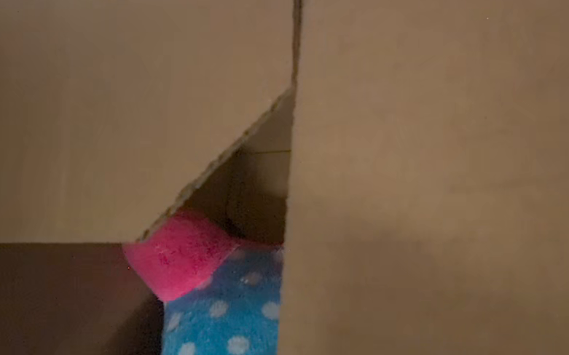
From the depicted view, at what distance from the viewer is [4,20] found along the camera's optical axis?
0.472 feet

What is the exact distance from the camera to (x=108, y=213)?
0.12 meters

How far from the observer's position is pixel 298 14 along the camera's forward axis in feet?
0.35

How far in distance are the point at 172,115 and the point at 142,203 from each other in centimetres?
1.9

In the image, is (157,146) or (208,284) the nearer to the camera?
(157,146)

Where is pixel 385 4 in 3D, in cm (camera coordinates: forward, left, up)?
(8.1, -1.7, 2.6)

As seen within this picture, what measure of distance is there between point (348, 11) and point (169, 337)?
0.497ft

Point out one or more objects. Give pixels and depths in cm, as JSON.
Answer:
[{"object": "soft toy", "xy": [219, 337], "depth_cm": 19.0}]

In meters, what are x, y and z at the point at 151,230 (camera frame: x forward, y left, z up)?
(0.117, 0.028, -0.011)

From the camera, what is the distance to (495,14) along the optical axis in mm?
61

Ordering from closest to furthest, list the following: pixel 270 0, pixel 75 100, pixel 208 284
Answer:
pixel 270 0 → pixel 75 100 → pixel 208 284

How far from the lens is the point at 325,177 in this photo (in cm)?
8.9

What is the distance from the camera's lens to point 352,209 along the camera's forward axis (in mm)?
81

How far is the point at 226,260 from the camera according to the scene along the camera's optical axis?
0.693ft

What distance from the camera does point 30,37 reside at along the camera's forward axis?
0.14 metres

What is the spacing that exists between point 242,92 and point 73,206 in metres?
0.05
